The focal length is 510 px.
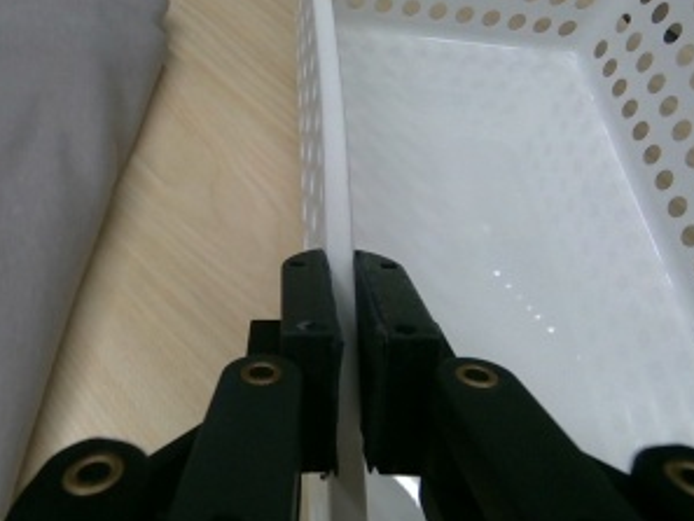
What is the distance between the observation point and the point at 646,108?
0.25 meters

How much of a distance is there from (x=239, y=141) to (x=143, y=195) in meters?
0.05

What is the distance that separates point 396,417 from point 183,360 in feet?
0.41

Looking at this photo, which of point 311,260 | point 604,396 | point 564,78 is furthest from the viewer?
point 564,78

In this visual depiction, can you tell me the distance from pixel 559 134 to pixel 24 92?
0.803ft

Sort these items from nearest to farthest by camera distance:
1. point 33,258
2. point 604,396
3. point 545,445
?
1. point 545,445
2. point 33,258
3. point 604,396

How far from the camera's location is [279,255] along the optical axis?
207 millimetres

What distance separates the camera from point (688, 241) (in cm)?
22.6

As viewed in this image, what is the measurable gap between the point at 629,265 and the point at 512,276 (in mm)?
54

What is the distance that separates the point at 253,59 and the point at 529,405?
0.799ft

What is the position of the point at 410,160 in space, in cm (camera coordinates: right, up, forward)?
(2.8, 4.6, 23.7)

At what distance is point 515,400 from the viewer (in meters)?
0.07

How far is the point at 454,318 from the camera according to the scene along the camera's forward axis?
20.3 cm

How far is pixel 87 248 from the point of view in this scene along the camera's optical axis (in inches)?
7.23

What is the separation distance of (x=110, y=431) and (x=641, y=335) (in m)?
0.20

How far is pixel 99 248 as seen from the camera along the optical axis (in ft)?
0.65

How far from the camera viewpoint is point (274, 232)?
0.21 metres

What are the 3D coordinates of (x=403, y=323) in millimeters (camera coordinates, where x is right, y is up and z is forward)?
(8, -9, 76)

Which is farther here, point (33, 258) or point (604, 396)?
point (604, 396)

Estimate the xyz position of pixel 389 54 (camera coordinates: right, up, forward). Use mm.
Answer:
(21, 107, 266)

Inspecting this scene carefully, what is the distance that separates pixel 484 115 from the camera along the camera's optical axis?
25.8 centimetres

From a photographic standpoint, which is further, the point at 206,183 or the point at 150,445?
the point at 206,183
